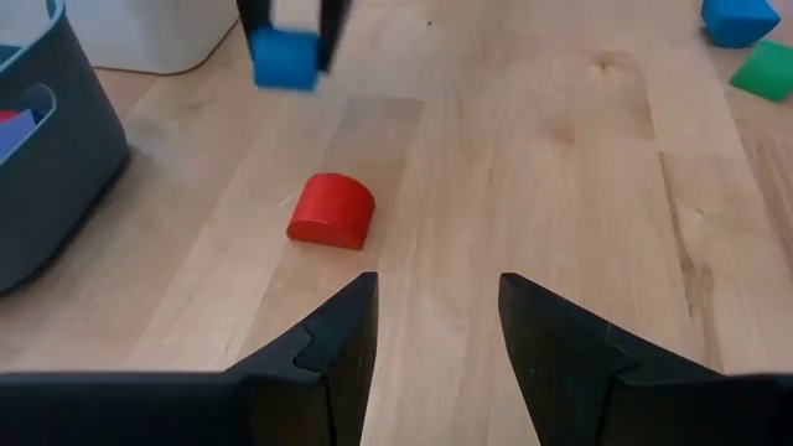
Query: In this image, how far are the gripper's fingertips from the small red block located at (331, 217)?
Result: ~0.091 metres
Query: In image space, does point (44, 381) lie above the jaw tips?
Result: no
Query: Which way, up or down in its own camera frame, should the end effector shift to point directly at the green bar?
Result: up
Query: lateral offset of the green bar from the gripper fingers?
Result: right 0.215 metres
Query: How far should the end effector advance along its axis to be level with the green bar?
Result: ~0.168 metres
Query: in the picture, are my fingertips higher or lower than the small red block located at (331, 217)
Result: lower
